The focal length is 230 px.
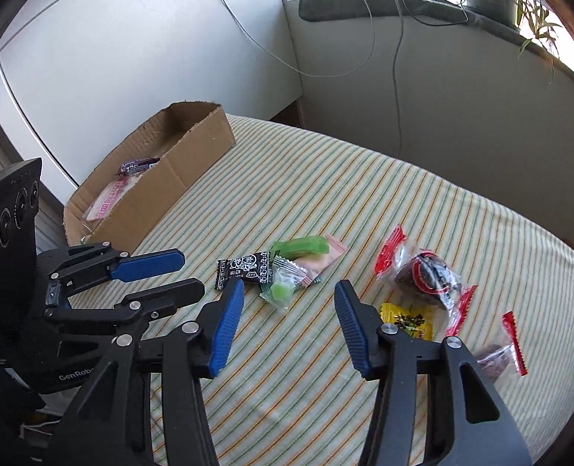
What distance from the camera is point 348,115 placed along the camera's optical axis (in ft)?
1.866

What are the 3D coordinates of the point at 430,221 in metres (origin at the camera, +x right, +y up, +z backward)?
(0.128, 0.010, -0.175)

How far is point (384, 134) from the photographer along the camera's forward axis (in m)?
0.535

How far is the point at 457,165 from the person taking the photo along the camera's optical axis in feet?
1.448

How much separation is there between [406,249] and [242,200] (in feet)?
0.535

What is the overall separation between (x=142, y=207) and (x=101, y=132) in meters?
0.202

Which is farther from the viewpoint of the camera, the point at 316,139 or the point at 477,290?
the point at 316,139

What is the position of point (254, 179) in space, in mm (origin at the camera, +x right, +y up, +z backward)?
(-36, 59, -247)

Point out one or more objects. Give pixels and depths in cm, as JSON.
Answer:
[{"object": "green wrapper", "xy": [298, 246], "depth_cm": 17.8}, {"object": "cardboard box", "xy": [173, 165], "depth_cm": 22.6}, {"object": "yellow packet", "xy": [408, 319], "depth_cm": 13.2}, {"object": "red-ended dark cake packet", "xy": [423, 273], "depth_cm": 12.6}, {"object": "green sweet", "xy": [281, 288], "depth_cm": 15.8}, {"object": "black patterned candy packet", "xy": [245, 271], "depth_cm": 17.7}]

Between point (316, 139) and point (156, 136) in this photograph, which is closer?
point (316, 139)

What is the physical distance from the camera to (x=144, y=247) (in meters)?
0.226

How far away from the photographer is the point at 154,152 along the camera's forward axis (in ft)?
1.096

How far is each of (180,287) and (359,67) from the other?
57.5cm

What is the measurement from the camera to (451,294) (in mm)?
118

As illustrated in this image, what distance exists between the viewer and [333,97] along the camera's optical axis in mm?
548

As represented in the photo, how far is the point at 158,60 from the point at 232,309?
425 millimetres

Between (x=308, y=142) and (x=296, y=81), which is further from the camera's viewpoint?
(x=296, y=81)

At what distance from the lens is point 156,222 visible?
0.240 metres
